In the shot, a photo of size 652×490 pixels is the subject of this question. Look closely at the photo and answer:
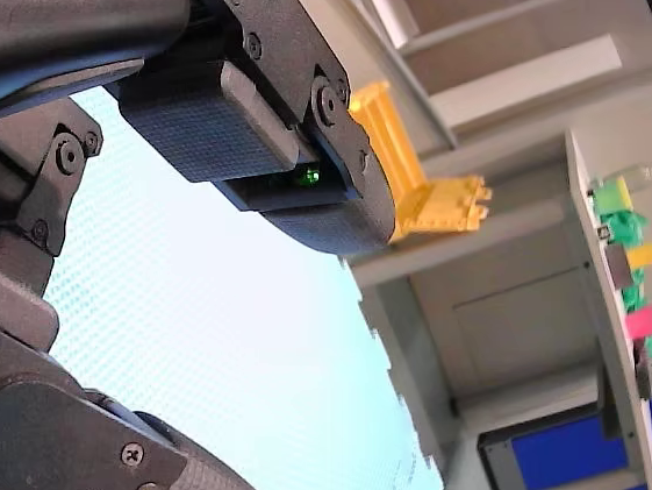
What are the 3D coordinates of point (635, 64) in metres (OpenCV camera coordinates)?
(1.317, -0.776, 2.972)

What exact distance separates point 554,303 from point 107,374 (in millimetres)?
2873

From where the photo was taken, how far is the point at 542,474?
3332 mm

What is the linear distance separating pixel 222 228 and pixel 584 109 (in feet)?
8.534

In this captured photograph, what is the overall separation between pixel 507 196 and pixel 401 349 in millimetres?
736

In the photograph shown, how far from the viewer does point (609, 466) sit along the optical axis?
10.564 feet

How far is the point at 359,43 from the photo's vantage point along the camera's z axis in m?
2.343

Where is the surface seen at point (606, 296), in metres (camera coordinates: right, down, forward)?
(0.675, 0.112, 1.782)

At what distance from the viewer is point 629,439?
78.84 inches

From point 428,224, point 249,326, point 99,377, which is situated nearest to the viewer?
point 99,377

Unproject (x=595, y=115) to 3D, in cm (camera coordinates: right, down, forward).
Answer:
(101.7, -49.4, 275.0)

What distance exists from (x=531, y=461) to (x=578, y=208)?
1855 millimetres

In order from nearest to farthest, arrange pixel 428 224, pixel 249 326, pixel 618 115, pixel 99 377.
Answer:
pixel 99 377
pixel 249 326
pixel 428 224
pixel 618 115

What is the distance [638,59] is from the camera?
2.959 m

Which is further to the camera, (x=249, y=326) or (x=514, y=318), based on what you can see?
(x=514, y=318)

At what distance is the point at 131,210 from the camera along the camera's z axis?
35.6cm

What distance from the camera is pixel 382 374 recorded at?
570 mm

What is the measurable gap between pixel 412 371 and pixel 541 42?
145.0 centimetres

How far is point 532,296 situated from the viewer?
300.9cm

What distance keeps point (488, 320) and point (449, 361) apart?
255 millimetres

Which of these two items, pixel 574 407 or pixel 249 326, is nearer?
pixel 249 326

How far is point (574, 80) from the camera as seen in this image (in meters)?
3.095

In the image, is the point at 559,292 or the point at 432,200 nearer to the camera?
the point at 432,200
